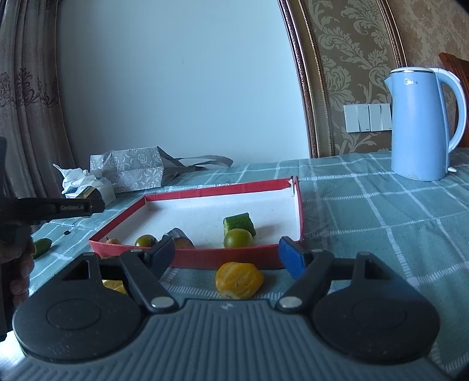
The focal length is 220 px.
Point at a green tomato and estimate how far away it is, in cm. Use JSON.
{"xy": [236, 237], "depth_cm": 24.1}
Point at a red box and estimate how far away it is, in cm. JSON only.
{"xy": [272, 202], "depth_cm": 36.4}
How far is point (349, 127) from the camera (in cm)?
58.5
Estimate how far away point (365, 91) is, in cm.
53.4
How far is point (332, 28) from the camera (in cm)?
49.0
